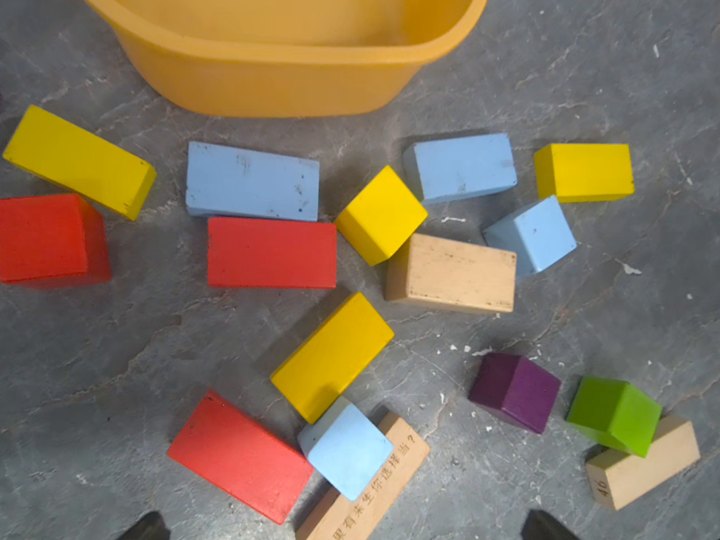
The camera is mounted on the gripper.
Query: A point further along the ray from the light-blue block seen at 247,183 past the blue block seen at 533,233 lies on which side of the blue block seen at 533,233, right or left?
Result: right
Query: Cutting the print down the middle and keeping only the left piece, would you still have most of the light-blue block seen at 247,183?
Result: yes
